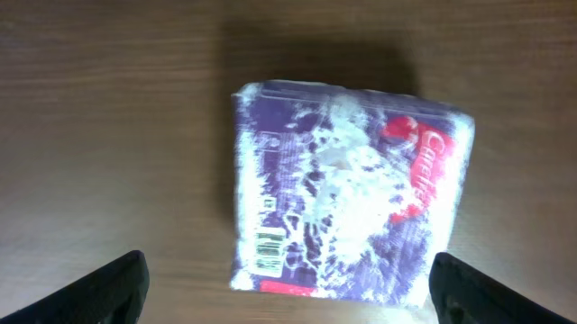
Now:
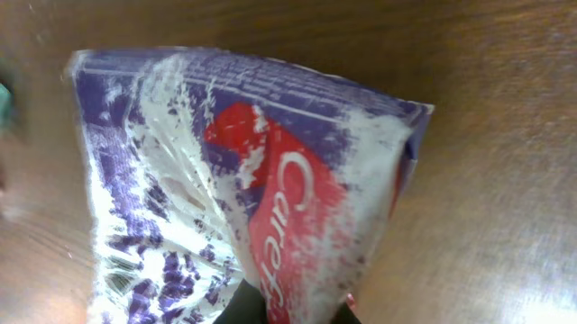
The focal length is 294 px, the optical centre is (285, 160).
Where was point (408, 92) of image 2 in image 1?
hidden
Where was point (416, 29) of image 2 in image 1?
[386, 80]
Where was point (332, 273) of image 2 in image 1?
moved
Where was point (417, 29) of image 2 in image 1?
[386, 80]
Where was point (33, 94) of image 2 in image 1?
out of view
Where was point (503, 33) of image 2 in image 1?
[424, 85]
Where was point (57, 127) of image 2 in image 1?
[33, 150]
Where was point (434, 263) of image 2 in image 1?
hidden
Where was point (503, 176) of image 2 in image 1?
hidden
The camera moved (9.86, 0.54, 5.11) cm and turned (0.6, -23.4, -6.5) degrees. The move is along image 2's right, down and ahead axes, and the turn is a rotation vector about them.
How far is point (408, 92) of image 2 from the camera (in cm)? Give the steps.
Same point in image 1: hidden, so can't triangulate
Depth ≈ 10.6 cm
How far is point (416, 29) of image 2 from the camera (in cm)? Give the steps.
Same point in image 1: (386, 80)
Lens distortion: small
With the camera's turn undone = (386, 80) rotated by (-0.6, 23.4, 6.5) degrees = (564, 84)
Disparity in x = 564 - 416 = 148 px
Pixels from centre = 564 - 285 = 279 px
Depth = (focal length * move right - pixels from centre * move ahead) / disparity = (294 * 9.86 - 279 * 5.11) / 148 = (2898.84 - 1425.69) / 148 = 1473.15 / 148 = 10.0 cm
